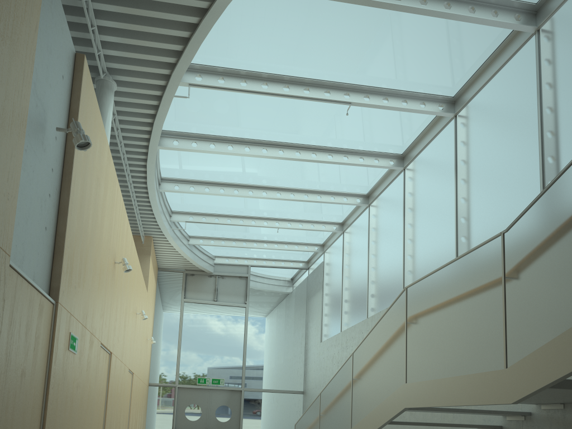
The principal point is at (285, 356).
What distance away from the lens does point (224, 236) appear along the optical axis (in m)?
13.0

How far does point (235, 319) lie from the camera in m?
14.8

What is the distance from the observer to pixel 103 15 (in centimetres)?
491

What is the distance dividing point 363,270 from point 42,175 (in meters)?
8.14

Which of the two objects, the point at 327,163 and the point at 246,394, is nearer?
the point at 327,163

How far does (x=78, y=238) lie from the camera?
4.06 metres

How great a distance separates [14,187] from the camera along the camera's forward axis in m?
2.54

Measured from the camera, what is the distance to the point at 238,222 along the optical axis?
11608mm

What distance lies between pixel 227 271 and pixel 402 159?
731 centimetres

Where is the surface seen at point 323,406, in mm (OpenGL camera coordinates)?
(595, -795, -7493)

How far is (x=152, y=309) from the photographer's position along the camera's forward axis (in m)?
13.2

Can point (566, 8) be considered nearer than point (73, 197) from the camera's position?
No

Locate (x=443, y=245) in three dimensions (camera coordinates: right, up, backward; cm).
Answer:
(243, 171, -732)

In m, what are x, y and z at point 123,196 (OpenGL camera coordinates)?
(-3.17, 3.12, -9.27)

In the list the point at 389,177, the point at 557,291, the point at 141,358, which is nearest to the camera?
the point at 557,291

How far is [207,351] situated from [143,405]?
9.37 ft

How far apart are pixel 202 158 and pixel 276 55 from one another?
300 centimetres

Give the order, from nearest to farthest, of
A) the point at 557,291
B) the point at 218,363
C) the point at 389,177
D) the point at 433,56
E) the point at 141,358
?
the point at 557,291, the point at 433,56, the point at 389,177, the point at 141,358, the point at 218,363

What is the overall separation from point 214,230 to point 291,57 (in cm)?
667

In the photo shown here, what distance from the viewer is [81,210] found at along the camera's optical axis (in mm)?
4106

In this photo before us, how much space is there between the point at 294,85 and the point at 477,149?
271 cm

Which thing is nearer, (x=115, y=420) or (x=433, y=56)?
(x=433, y=56)

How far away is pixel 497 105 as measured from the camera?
20.4 ft
